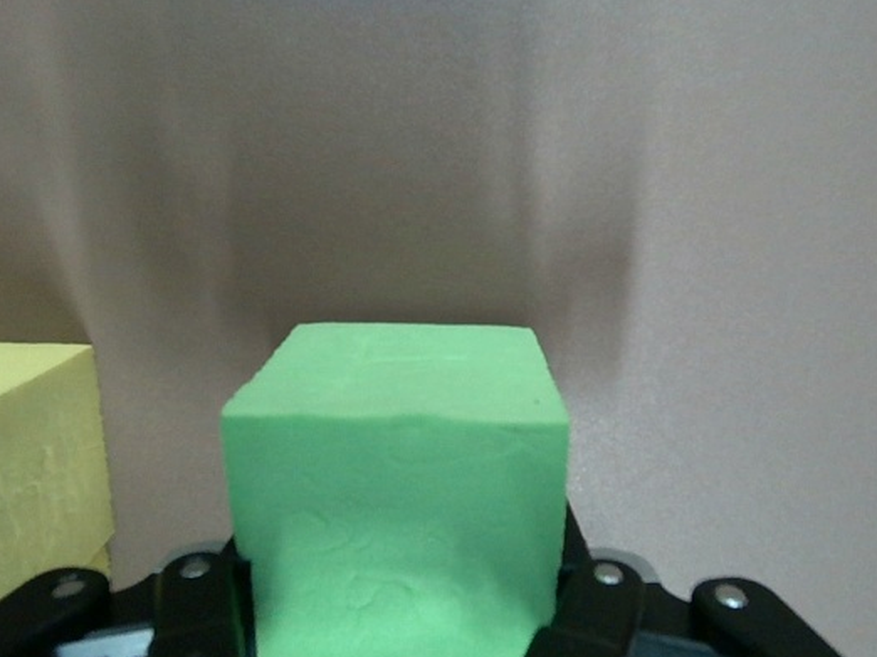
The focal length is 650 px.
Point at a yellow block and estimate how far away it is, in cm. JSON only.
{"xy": [10, 451], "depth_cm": 14.9}
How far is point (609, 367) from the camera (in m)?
0.177
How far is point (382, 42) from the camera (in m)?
0.160
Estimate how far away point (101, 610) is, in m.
0.107
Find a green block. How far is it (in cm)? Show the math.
Position in the image: (395, 451)
Opposite edges: (231, 503), (563, 503)
Apparent size = 563 - 231 = 332 px
Real size ≈ 5.6 cm
Depth = focal length · real size / apparent size = 650 · 5.6 / 332 = 11.0 cm
